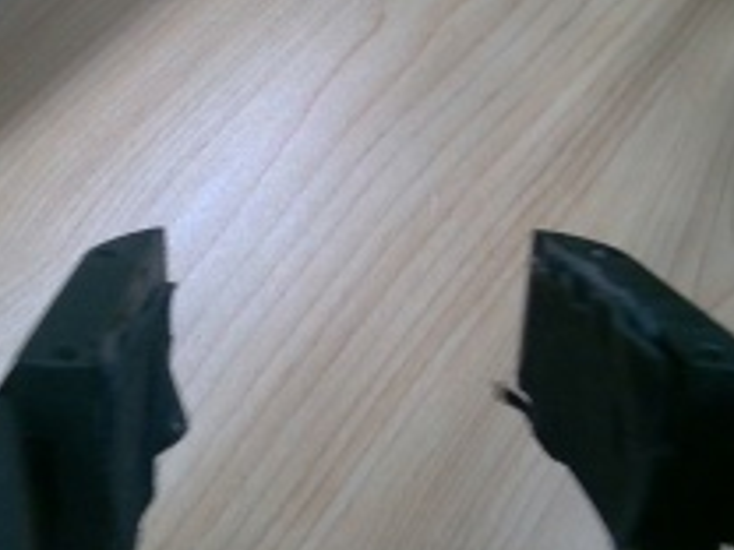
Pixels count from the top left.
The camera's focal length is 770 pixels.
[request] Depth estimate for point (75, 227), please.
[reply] About 0.188 m
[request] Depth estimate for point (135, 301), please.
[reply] About 0.085 m
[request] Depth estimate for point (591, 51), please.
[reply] About 0.263 m
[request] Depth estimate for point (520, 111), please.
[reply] About 0.244 m
